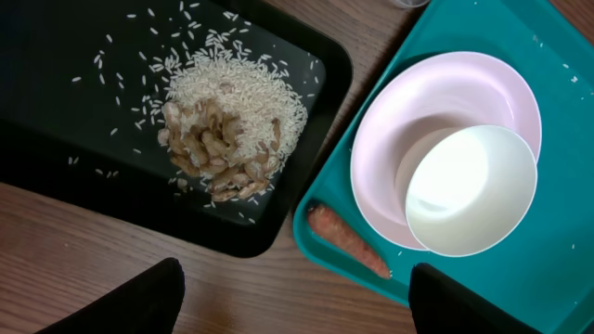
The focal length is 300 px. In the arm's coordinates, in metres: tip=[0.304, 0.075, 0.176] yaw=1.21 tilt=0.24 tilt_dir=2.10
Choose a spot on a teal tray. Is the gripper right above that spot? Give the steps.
Teal tray: pixel (531, 275)
Spot straight below the gripper: (266, 155)
Error right in the picture: about 0.313 m
Error up in the picture: about -0.156 m
Picture right, in the arm's axes = (cos(yaw), sin(yaw)) = (cos(1.21), sin(1.21)) = (0.353, 0.936)
Picture up, in the arm's axes = (-sin(yaw), cos(yaw)) = (-0.936, 0.353)
Move = error right * picture right + error up * picture up = 0.313 * (0.353, 0.936) + (-0.156) * (-0.936, 0.353) = (0.257, 0.238) m
Target = tip + move = (0.304, 0.075) + (0.257, 0.238) = (0.561, 0.313) m
Distance to move = sqrt(0.257^2 + 0.238^2) = 0.350 m
Lined up (within 0.02 m)? 0.350 >= 0.02, so no
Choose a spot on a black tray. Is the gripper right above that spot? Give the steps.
Black tray: pixel (62, 114)
Spot straight below the gripper: (266, 155)
Error right in the picture: about -0.158 m
Error up in the picture: about 0.034 m
Picture right, in the arm's axes = (cos(yaw), sin(yaw)) = (cos(1.21), sin(1.21)) = (0.353, 0.936)
Picture up, in the arm's axes = (-sin(yaw), cos(yaw)) = (-0.936, 0.353)
Move = error right * picture right + error up * picture up = -0.158 * (0.353, 0.936) + 0.034 * (-0.936, 0.353) = (-0.088, -0.136) m
Target = tip + move = (0.304, 0.075) + (-0.088, -0.136) = (0.216, -0.061) m
Distance to move = sqrt((-0.088)^2 + (-0.136)^2) = 0.162 m
Lined up (within 0.02 m)? 0.162 >= 0.02, so no
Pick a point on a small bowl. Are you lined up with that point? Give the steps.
Small bowl: pixel (473, 181)
Spot straight below the gripper: (266, 155)
Error right in the picture: about 0.203 m
Error up in the picture: about -0.030 m
Picture right, in the arm's axes = (cos(yaw), sin(yaw)) = (cos(1.21), sin(1.21)) = (0.353, 0.936)
Picture up, in the arm's axes = (-sin(yaw), cos(yaw)) = (-0.936, 0.353)
Move = error right * picture right + error up * picture up = 0.203 * (0.353, 0.936) + (-0.030) * (-0.936, 0.353) = (0.100, 0.179) m
Target = tip + move = (0.304, 0.075) + (0.100, 0.179) = (0.404, 0.254) m
Distance to move = sqrt(0.100^2 + 0.179^2) = 0.205 m
Lined up (within 0.02 m)? 0.205 >= 0.02, so no
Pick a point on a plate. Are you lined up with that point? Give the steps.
Plate: pixel (460, 89)
Spot straight below the gripper: (266, 155)
Error right in the picture: about 0.174 m
Error up in the picture: about 0.056 m
Picture right, in the arm's axes = (cos(yaw), sin(yaw)) = (cos(1.21), sin(1.21)) = (0.353, 0.936)
Picture up, in the arm's axes = (-sin(yaw), cos(yaw)) = (-0.936, 0.353)
Move = error right * picture right + error up * picture up = 0.174 * (0.353, 0.936) + 0.056 * (-0.936, 0.353) = (0.009, 0.183) m
Target = tip + move = (0.304, 0.075) + (0.009, 0.183) = (0.313, 0.258) m
Distance to move = sqrt(0.009^2 + 0.183^2) = 0.183 m
Lined up (within 0.02 m)? 0.183 >= 0.02, so no
